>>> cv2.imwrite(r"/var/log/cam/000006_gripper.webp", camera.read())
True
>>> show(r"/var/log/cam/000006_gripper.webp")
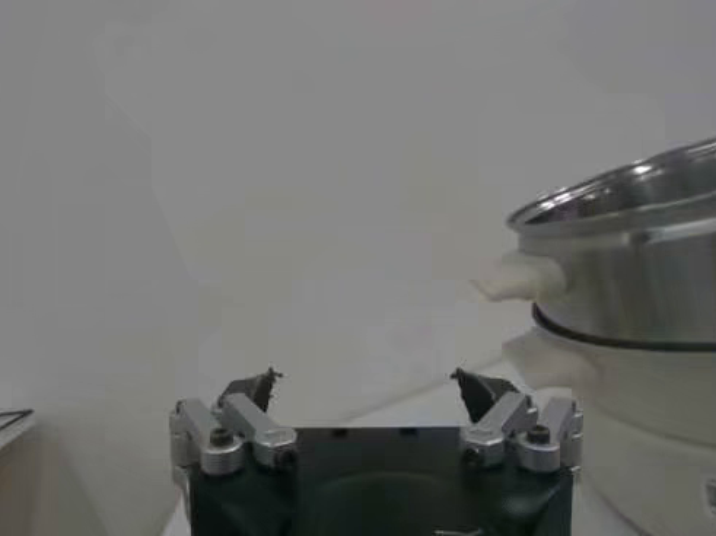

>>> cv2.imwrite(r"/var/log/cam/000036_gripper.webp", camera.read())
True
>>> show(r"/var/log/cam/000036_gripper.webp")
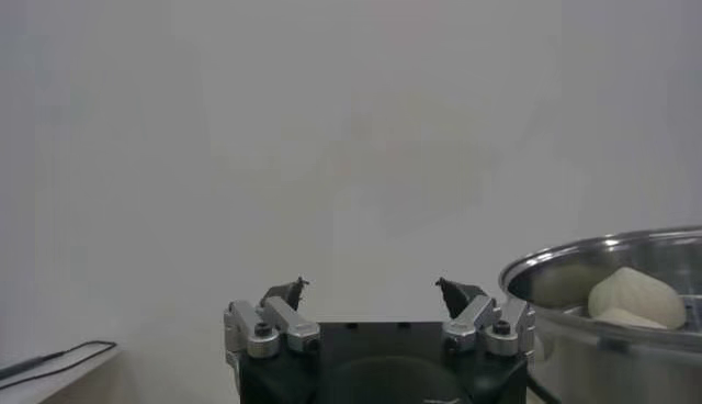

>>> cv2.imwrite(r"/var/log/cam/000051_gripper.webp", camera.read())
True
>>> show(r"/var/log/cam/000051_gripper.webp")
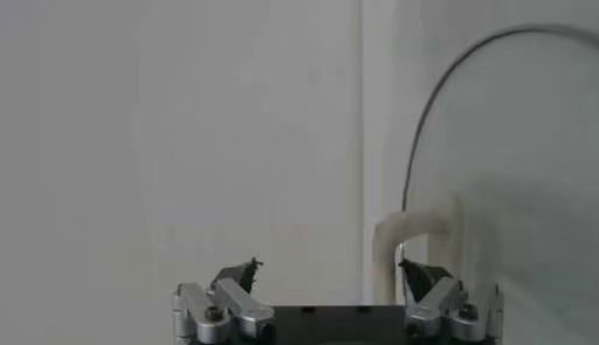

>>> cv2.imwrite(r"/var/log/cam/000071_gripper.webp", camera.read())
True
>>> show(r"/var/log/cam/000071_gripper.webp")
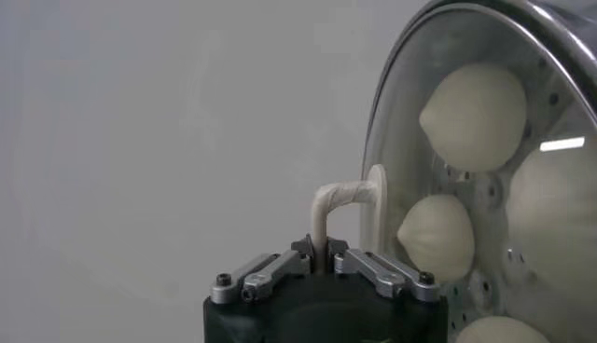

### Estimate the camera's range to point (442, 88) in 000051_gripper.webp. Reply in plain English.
Looking through the camera, point (442, 88) in 000051_gripper.webp is about 29.1 cm away.

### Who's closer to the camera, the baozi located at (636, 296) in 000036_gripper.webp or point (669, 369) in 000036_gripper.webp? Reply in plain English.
Comparing the baozi located at (636, 296) in 000036_gripper.webp with point (669, 369) in 000036_gripper.webp, the nearer to the camera is point (669, 369) in 000036_gripper.webp.

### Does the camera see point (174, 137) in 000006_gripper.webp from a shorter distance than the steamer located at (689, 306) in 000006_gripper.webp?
No.

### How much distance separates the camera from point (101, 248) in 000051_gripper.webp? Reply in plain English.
From where the picture was taken, point (101, 248) in 000051_gripper.webp is about 53.5 cm away.

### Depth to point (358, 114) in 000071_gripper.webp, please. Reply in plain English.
The distance from the camera to point (358, 114) in 000071_gripper.webp is 54.9 cm.

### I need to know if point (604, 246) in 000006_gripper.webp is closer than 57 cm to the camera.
Yes.

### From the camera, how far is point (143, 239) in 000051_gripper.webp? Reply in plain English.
Along the camera's viewing axis, point (143, 239) in 000051_gripper.webp is 54.1 cm out.

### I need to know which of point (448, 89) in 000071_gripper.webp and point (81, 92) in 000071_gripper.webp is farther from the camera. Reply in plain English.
Measured from the camera, the farther of point (448, 89) in 000071_gripper.webp and point (81, 92) in 000071_gripper.webp is point (81, 92) in 000071_gripper.webp.

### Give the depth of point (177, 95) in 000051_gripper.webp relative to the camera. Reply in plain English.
Point (177, 95) in 000051_gripper.webp appears at a camera distance of 52.5 cm.

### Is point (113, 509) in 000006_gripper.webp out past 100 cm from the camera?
No.

